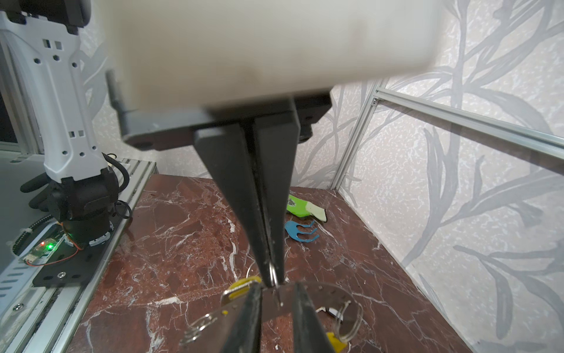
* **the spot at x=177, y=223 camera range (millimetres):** 487
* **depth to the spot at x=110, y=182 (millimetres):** 349
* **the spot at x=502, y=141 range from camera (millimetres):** 430
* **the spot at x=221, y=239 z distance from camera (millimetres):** 482
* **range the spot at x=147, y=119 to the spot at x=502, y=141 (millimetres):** 651
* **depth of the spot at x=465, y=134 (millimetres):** 491
